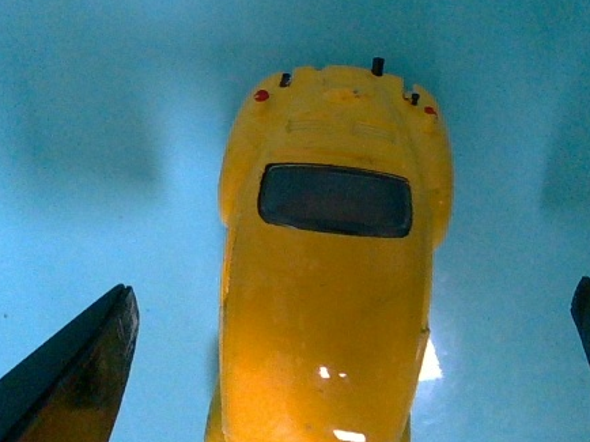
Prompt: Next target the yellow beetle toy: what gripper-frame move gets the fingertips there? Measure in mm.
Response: Left: 5 millimeters, up: 13 millimeters, back: 14 millimeters

